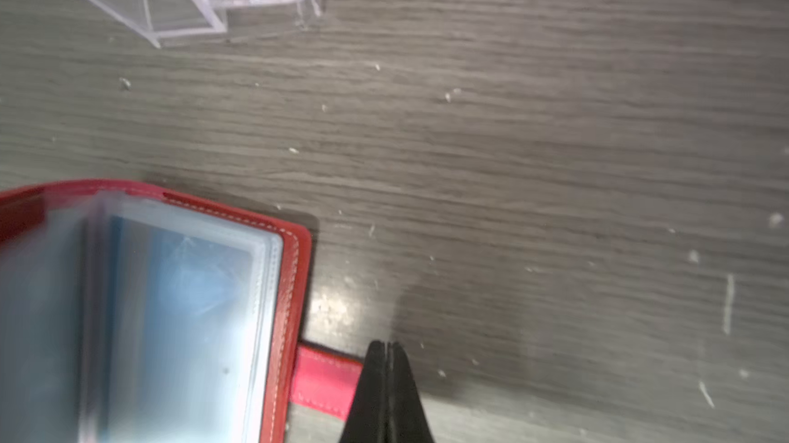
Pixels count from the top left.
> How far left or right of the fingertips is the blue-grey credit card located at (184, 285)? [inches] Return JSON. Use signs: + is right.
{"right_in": -2.7}
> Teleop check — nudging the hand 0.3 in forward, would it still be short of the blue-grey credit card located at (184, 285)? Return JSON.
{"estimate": true}
